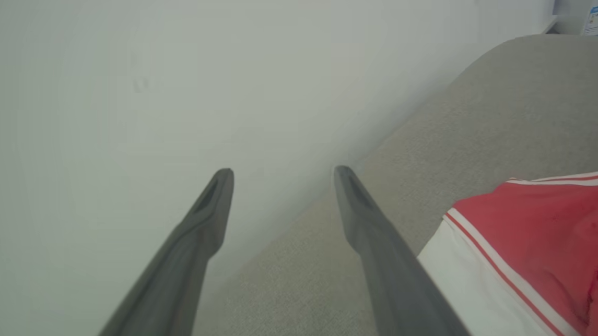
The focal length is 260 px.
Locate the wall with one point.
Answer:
[120, 81]

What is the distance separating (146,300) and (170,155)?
0.356 m

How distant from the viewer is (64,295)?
378 mm

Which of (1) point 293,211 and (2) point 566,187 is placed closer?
(2) point 566,187

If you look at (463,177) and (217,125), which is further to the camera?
(217,125)

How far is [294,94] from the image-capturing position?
434 millimetres

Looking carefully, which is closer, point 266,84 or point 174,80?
point 174,80

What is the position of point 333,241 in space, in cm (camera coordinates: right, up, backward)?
(4.4, -9.4, -33.1)

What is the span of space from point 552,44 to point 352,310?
604mm

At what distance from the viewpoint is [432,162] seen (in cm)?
35.7

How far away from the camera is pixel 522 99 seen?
37.5cm

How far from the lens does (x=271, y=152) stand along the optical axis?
1.512 ft

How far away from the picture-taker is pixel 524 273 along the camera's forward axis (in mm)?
219

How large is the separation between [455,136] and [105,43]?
1.567ft

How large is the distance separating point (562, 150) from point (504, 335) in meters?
0.236

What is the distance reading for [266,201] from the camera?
1.651 feet

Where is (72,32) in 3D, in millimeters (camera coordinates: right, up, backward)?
(-253, 151, -259)

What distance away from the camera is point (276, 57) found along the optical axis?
15.37 inches
